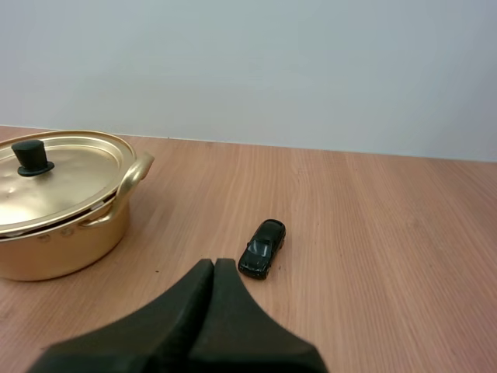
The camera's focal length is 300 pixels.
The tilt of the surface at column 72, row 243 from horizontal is 78 deg.
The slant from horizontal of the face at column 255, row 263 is 13 deg.
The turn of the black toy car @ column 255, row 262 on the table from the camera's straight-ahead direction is 24 deg.
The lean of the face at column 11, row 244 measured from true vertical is 24 deg.
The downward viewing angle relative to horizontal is 34 deg.
